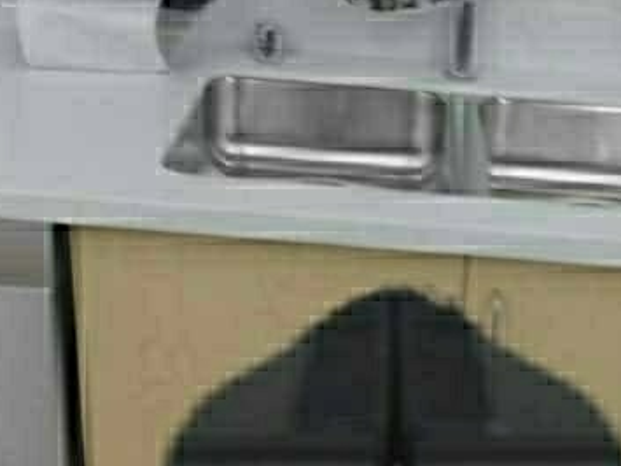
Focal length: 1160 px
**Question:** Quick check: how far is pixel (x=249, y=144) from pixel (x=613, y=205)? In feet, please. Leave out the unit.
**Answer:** 1.7

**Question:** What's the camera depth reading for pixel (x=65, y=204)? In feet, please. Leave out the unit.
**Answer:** 4.1

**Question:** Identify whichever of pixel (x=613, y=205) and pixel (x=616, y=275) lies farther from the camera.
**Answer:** pixel (x=613, y=205)

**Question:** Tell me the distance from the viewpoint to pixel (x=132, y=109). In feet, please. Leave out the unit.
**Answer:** 4.8

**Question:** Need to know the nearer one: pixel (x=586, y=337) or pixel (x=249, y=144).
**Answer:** pixel (x=586, y=337)

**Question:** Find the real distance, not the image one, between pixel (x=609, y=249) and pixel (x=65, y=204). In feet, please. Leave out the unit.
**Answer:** 1.9

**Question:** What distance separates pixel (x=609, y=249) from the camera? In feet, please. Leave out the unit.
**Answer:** 3.9

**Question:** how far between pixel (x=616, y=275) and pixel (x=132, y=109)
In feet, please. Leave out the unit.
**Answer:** 2.1

